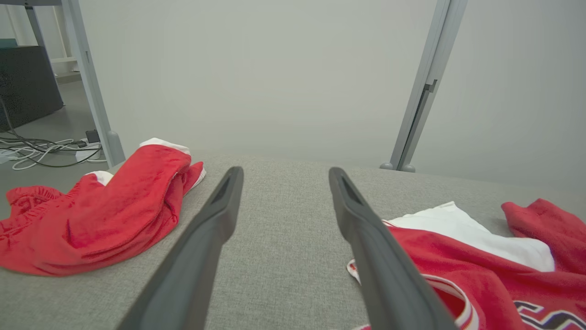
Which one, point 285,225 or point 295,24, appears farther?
point 295,24

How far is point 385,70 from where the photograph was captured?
589 mm

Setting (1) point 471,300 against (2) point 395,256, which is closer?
(2) point 395,256

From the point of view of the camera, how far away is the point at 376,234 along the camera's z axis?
6.9 centimetres

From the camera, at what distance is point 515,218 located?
0.859 ft

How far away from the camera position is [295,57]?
60.1cm

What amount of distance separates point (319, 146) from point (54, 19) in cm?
331.4

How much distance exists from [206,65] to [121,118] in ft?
1.25

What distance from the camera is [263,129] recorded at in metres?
0.71

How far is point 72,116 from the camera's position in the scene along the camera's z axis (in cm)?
144.6

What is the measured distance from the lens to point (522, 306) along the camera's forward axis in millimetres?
177

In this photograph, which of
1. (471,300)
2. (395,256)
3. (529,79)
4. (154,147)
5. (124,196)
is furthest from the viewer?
(529,79)

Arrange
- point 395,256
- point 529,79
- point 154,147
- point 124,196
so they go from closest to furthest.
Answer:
point 395,256
point 124,196
point 154,147
point 529,79

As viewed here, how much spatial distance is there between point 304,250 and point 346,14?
559 millimetres

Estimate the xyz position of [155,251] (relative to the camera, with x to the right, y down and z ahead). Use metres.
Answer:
(-0.138, 0.095, 0.222)

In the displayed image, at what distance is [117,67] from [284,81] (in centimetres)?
51.9

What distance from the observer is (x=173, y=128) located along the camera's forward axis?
2.441 ft

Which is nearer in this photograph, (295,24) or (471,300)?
(471,300)

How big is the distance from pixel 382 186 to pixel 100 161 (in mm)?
1207

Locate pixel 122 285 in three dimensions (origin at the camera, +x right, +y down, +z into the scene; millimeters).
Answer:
(-150, 113, 190)

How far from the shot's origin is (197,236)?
0.07 metres

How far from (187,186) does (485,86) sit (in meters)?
0.74

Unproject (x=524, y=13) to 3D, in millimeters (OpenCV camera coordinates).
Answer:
(552, -342, 492)
